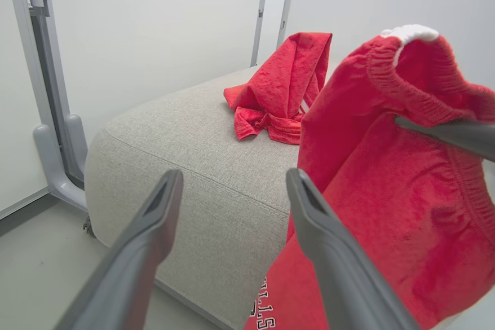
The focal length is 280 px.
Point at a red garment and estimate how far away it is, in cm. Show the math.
Location: (284, 84)
Edge pixels: (270, 138), (279, 47)
Size in pixels = sqrt((279 - 270)**2 + (138 - 47)**2) = 91 px
Physical size ~ 13.1 cm
Distance = focal length * physical size / size in pixels = 280 * 13.1 / 91 = 40.3 cm
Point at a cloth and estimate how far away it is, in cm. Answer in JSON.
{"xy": [399, 183], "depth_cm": 17.7}
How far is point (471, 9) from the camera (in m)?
1.001
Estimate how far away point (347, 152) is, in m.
0.197
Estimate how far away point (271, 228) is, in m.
0.319
